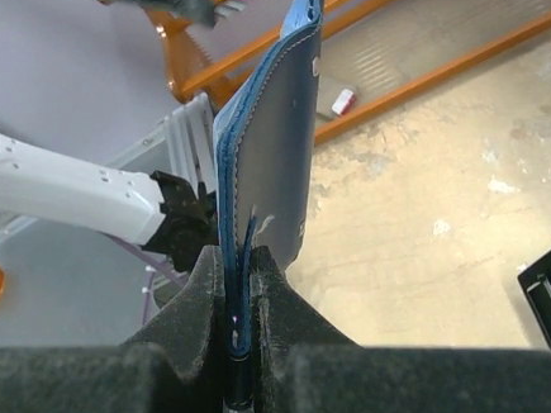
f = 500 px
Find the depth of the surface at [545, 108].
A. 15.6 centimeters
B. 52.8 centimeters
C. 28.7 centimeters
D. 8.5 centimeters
B.
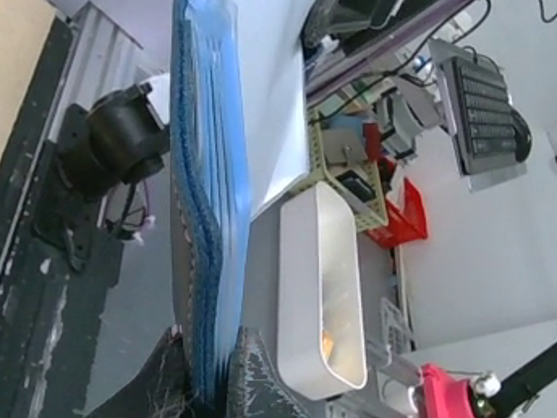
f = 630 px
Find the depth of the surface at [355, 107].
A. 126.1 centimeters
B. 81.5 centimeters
A.
